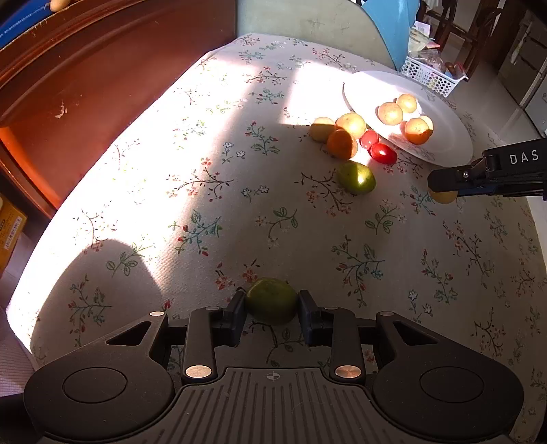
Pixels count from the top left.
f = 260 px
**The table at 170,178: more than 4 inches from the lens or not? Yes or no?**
yes

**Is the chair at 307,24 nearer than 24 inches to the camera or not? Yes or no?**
yes

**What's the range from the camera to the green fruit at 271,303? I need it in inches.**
about 5.5 inches

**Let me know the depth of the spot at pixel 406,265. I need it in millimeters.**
about 193 millimeters

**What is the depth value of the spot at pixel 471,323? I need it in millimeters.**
about 170 millimeters

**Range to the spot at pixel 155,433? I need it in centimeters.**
about 3.7 centimeters

